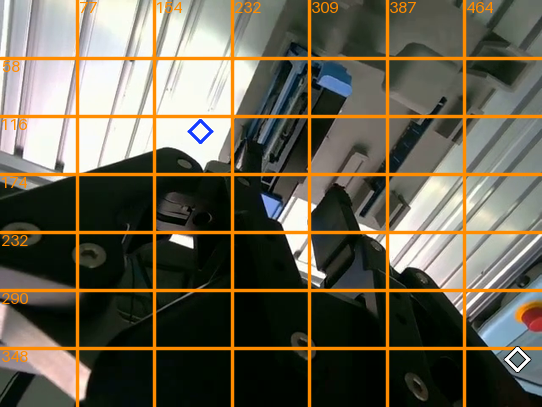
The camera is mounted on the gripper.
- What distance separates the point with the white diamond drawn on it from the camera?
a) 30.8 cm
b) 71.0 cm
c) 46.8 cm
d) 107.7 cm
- c
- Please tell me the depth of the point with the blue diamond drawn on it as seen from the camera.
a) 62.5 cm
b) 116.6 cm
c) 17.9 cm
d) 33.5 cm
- d
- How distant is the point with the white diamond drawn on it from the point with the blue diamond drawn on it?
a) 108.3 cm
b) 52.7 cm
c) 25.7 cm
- b
